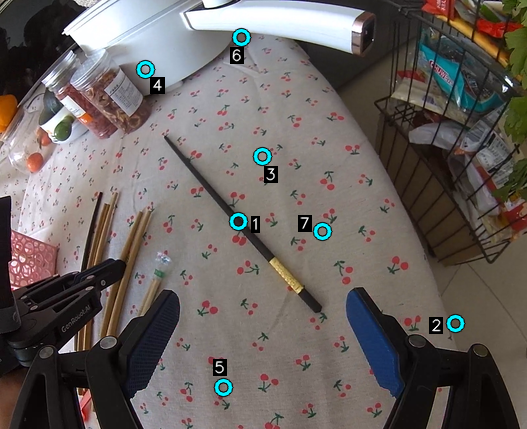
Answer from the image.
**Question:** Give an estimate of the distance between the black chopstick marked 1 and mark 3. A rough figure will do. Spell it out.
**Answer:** Sixty-seven millimetres.

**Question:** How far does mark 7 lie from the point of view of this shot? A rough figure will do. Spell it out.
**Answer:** One hundred eighty-six millimetres.

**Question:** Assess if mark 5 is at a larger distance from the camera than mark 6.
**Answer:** No.

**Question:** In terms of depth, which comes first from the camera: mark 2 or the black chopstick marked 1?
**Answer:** The black chopstick marked 1.

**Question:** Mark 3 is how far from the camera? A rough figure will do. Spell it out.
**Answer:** Two hundred twenty-four millimetres.

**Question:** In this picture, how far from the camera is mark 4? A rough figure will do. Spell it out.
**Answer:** Two hundred forty-two millimetres.

